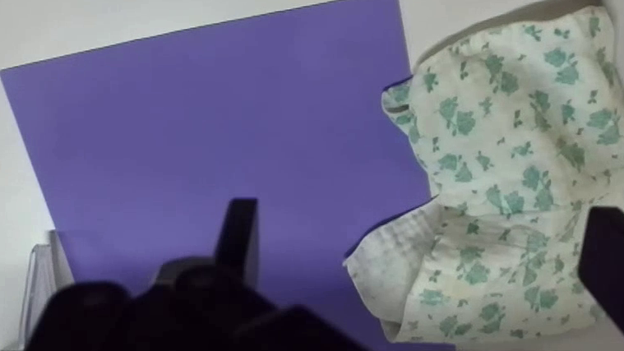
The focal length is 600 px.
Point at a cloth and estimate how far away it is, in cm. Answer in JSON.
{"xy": [510, 110], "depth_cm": 35.9}
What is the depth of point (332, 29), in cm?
37.6
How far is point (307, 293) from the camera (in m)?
0.437
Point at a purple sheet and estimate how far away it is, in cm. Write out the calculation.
Location: (181, 121)
Edges: (62, 238), (418, 168)
Apparent span = sqrt((418 - 62)**2 + (238 - 168)**2) = 363 px
Actual span ~ 25.2 cm
Depth = focal length * actual span / apparent span = 600 * 25.2 / 363 = 41.7 cm
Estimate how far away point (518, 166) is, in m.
0.362
